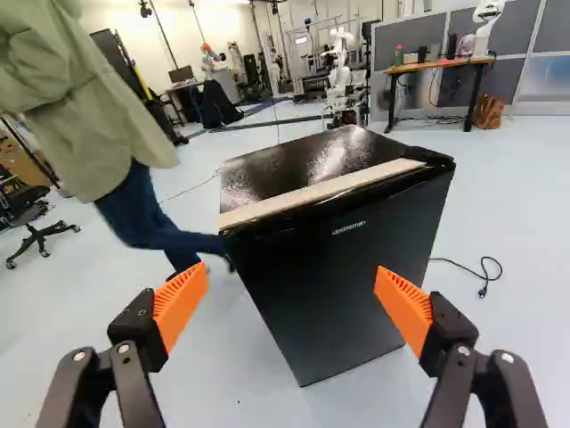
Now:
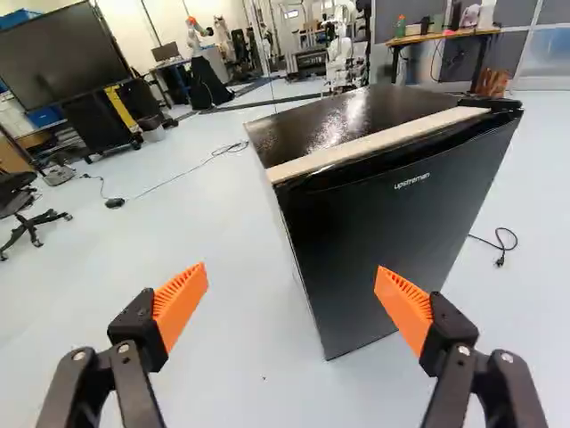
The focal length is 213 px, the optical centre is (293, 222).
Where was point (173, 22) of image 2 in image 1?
[189, 45]
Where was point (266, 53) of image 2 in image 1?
[276, 75]
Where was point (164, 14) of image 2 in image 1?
[181, 41]
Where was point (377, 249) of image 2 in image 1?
[328, 284]
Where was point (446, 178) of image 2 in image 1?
[386, 224]
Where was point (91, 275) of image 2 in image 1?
[90, 286]
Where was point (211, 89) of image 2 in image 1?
[221, 110]
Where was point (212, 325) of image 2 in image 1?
[195, 344]
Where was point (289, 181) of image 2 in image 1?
[233, 228]
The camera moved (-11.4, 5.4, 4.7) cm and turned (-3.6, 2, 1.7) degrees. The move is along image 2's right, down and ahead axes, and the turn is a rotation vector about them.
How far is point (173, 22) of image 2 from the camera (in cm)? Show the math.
In image 1: (189, 45)
Lens distortion: too large to triangulate
Depth by eye ≈ 465.0 cm
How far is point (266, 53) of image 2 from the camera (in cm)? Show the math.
In image 1: (276, 75)
Lens distortion: small
Without the rotation = (276, 75) rotated by (3.6, -2, -1.7) degrees = (263, 54)
Parallax in x = 263 - 266 = -3 px, too small to triangulate
Depth by eye ≈ 667.4 cm
